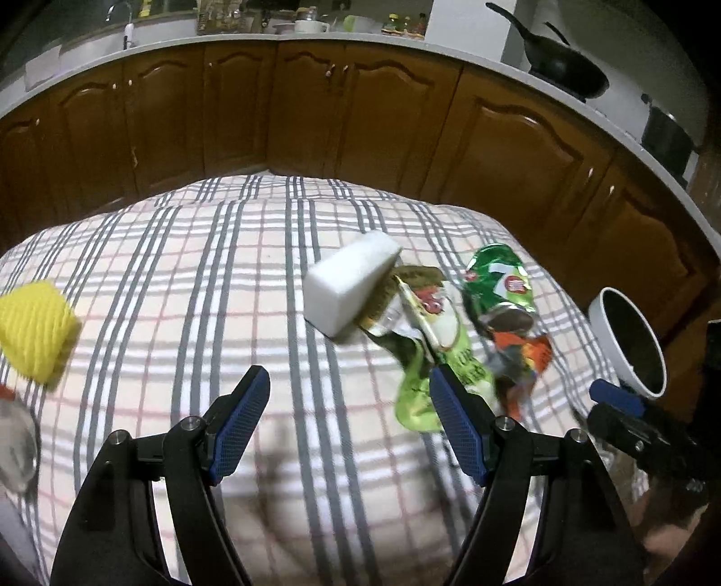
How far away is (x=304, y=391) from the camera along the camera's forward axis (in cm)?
16.7

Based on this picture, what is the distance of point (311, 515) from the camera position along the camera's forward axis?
0.12 m

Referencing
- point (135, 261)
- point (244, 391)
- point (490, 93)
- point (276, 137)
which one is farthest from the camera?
point (276, 137)

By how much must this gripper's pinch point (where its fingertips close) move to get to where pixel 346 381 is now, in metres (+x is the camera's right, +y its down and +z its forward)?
(0.000, 0.020, 0.047)

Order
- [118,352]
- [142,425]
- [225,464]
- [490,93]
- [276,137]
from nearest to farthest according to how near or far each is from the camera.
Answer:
[225,464] → [142,425] → [118,352] → [490,93] → [276,137]

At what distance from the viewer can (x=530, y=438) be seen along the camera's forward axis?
0.06 m

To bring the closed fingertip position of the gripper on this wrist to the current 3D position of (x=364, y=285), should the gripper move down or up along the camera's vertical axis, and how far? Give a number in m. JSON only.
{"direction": "up", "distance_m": 0.042}

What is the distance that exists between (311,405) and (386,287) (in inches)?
3.72

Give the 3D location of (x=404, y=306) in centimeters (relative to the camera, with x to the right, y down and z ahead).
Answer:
(3.9, 0.6, 18.7)

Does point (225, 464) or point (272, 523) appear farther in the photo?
point (272, 523)

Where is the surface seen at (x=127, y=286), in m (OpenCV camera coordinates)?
(-0.192, -0.009, 0.188)

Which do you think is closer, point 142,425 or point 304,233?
point 142,425

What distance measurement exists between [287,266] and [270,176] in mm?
326

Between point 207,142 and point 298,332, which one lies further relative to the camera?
point 207,142

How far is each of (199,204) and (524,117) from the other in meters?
0.74

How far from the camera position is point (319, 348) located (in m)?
0.19

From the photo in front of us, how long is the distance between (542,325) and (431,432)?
19.1 cm

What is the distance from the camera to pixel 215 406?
0.271 ft

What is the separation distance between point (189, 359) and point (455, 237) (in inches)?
11.97

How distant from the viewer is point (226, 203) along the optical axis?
282 mm

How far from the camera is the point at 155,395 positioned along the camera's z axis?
14.0 centimetres

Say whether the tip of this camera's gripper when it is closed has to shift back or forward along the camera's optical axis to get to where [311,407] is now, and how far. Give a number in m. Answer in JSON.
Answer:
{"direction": "forward", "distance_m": 0.031}

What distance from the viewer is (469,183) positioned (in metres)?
0.70

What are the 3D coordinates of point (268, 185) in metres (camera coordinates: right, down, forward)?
(-0.138, -0.197, 0.450)

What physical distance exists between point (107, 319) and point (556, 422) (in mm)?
384

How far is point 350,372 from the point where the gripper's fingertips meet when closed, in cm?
5.5

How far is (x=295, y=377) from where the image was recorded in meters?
0.17
